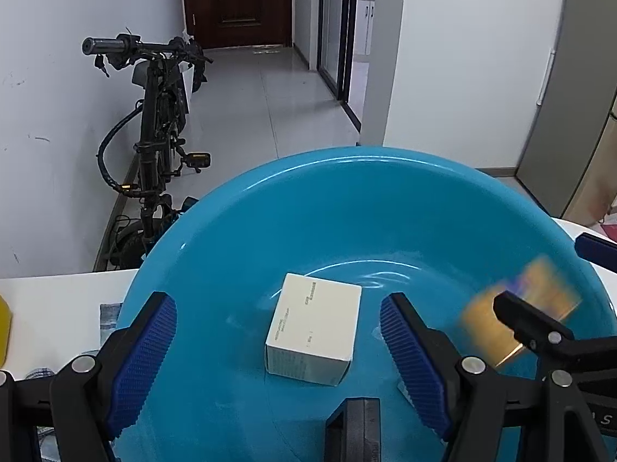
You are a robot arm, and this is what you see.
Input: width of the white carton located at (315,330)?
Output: 2.1 in
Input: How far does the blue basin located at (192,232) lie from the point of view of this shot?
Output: 8.7 in
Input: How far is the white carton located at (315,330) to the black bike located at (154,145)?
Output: 29.4 in
